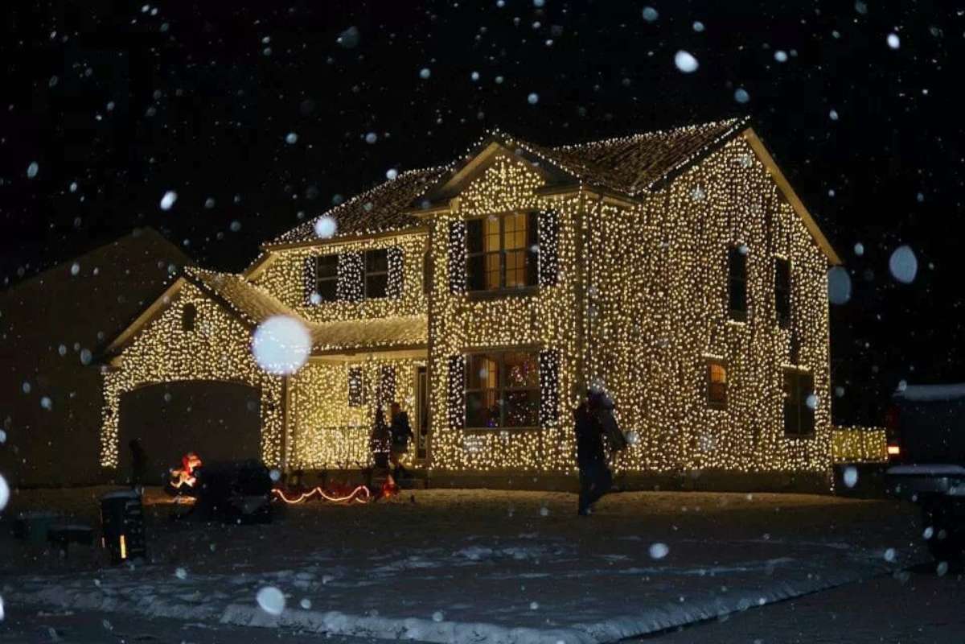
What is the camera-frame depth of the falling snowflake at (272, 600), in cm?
965.6
